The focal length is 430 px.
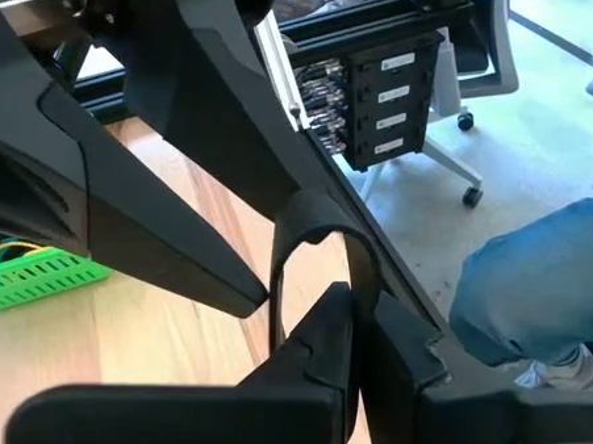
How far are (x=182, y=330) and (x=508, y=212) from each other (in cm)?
129.5

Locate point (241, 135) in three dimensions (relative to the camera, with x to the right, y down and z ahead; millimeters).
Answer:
(-13, -20, 98)

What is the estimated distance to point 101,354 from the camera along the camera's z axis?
0.285 metres

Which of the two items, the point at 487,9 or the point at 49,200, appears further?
the point at 487,9

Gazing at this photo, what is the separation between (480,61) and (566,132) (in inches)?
29.01

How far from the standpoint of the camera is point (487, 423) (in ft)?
0.133

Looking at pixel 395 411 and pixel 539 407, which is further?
pixel 395 411

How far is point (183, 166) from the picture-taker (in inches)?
15.70

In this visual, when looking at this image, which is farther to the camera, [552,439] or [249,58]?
[249,58]

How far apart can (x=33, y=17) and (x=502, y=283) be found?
0.579 m

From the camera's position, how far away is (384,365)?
0.075 metres

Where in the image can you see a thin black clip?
(279,255)

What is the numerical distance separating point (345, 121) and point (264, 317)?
35.4 centimetres

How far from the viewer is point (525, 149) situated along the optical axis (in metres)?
1.513

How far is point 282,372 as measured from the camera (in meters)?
0.061

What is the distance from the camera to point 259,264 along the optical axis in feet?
1.044

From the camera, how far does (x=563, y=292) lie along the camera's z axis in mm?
522

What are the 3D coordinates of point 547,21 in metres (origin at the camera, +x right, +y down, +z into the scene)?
(1.261, -1.007, 2.088)
